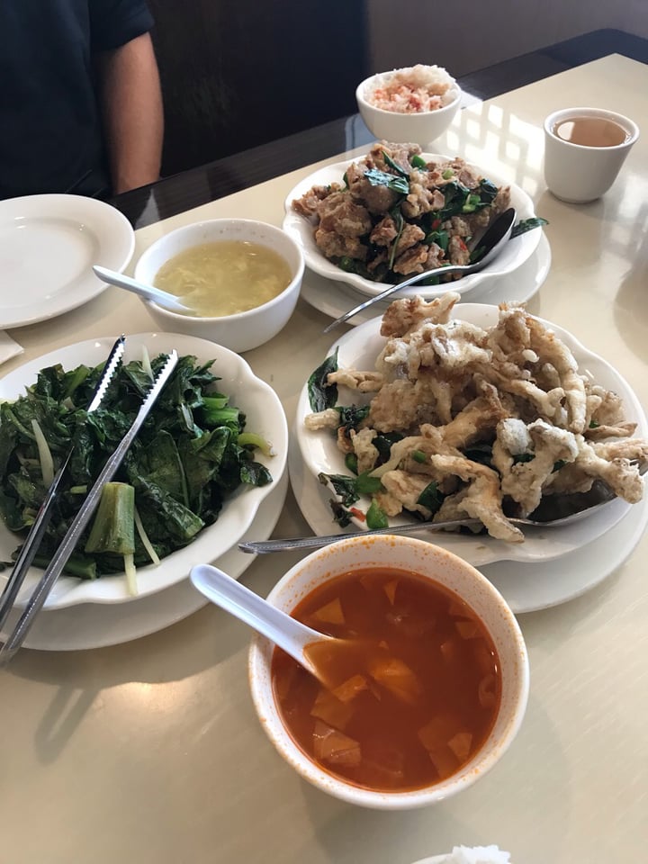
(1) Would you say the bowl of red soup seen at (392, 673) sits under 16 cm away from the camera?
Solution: No
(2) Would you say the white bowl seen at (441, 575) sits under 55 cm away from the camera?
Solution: Yes
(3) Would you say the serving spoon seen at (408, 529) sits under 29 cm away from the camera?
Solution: No
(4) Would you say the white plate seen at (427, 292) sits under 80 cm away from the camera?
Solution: Yes
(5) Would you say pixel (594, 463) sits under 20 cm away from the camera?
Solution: No
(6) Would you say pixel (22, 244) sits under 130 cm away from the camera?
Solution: Yes
